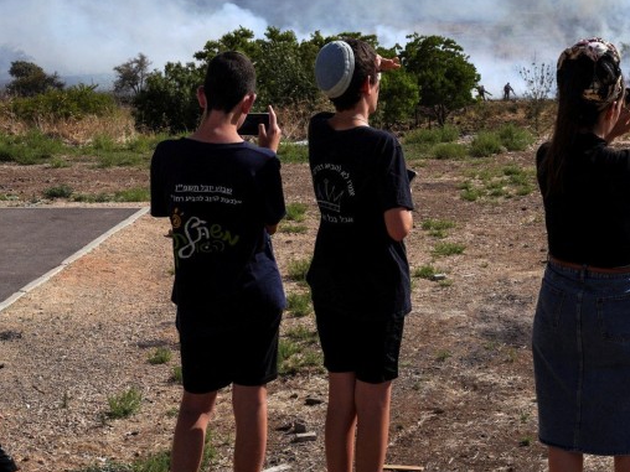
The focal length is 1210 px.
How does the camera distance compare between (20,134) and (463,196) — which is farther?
(20,134)

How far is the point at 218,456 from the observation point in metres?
5.84

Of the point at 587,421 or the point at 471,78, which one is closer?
the point at 587,421

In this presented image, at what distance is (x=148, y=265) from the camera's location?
33.5 feet

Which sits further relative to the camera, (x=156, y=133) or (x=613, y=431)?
(x=156, y=133)

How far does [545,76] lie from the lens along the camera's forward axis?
19477 mm

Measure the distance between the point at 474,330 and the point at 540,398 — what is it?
14.1 ft

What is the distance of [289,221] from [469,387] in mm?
5352

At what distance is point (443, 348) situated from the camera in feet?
25.1

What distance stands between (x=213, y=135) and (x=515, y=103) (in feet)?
131

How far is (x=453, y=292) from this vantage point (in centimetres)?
917

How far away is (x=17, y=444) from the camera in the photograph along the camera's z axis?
243 inches

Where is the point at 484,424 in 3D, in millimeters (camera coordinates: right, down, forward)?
(882, 984, 6271)

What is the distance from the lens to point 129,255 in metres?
10.5

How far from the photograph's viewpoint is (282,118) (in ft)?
71.6

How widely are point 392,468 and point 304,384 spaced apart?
1378 millimetres

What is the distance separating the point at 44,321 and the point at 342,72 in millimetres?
5265

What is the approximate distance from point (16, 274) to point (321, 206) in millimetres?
6592

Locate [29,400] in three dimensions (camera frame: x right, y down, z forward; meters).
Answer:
(-1.57, 0.91, 6.84)

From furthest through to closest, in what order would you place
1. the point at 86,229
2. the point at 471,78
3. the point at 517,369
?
the point at 471,78, the point at 86,229, the point at 517,369

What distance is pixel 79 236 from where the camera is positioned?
11.3 meters

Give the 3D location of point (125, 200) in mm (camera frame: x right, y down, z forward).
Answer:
(-2032, -390, 13278)

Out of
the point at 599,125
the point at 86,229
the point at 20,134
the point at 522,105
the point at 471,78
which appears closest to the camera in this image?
the point at 599,125
